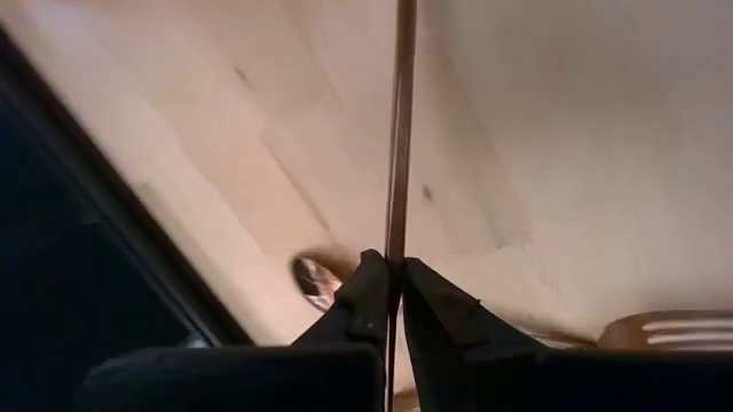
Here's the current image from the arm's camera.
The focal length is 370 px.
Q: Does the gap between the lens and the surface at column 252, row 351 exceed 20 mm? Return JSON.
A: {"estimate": true}
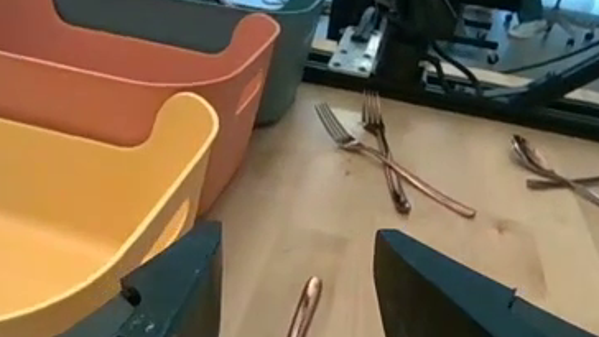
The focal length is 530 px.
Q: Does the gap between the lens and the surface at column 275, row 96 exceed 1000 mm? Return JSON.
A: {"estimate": false}
